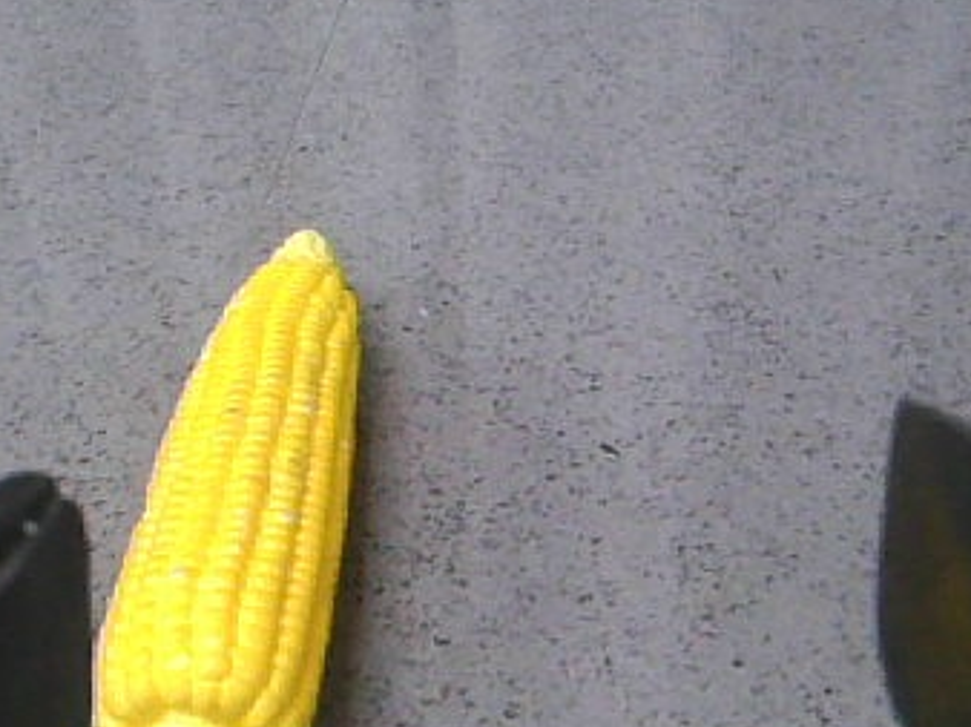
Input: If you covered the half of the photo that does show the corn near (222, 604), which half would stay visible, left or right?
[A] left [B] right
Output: B
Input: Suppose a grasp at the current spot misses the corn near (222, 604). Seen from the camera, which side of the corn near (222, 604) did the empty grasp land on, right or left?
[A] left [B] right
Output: B
